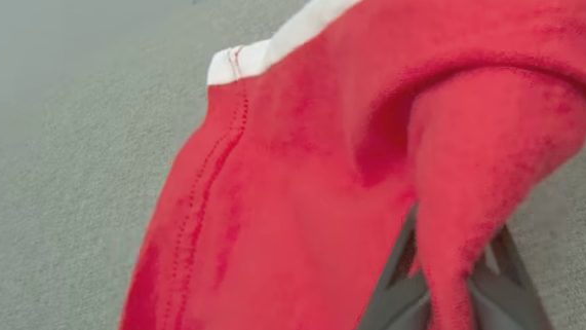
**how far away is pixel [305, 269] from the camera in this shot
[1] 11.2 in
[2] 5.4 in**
2

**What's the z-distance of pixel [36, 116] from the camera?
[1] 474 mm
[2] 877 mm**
1

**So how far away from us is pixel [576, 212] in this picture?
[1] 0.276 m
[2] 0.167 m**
2

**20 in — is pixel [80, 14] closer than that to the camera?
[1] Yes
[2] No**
2

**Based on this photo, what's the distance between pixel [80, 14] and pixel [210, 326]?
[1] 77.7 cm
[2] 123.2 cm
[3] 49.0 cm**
1

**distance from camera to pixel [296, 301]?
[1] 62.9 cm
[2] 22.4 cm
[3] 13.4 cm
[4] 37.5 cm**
3

